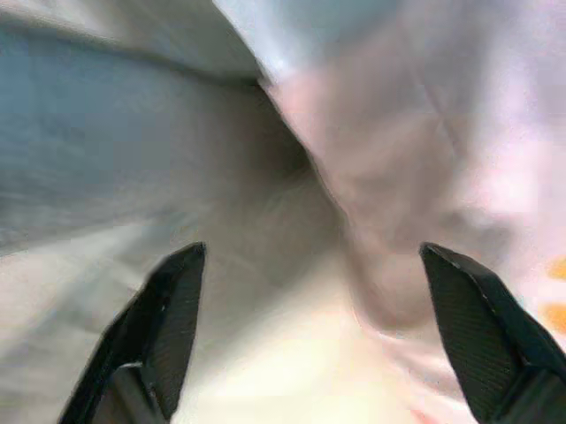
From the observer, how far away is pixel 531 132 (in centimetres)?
10.1

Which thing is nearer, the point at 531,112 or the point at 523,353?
the point at 523,353

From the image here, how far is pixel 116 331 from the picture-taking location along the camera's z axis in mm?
73

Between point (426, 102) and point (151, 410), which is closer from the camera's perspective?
point (151, 410)

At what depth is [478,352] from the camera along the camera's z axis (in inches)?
3.30

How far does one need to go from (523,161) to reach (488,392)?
66 mm

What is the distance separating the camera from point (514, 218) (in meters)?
0.113

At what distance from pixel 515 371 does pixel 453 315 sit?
26 millimetres

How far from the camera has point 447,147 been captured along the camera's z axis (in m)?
0.115

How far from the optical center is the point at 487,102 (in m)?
0.104

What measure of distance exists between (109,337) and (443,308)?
86mm

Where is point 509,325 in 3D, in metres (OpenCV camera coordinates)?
(0.047, 0.024, 0.073)

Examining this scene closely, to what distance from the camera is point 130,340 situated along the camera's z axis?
0.071 m

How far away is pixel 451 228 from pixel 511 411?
62mm

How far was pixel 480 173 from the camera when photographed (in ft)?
0.375

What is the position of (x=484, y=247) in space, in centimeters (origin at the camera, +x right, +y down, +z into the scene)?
(6.9, 1.4, 12.2)

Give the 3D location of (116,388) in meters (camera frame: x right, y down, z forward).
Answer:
(-0.030, 0.033, 0.065)

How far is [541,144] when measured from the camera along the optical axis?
101 millimetres

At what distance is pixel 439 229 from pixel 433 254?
3.2cm

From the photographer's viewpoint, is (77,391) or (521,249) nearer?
(77,391)
